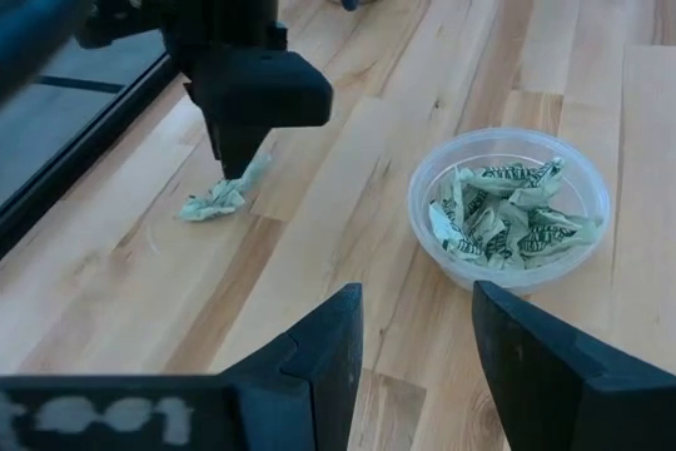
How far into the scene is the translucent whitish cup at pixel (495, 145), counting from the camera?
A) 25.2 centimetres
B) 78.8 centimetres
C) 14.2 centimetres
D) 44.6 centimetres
A
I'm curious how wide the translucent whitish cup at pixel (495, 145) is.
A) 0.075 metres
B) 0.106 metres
B
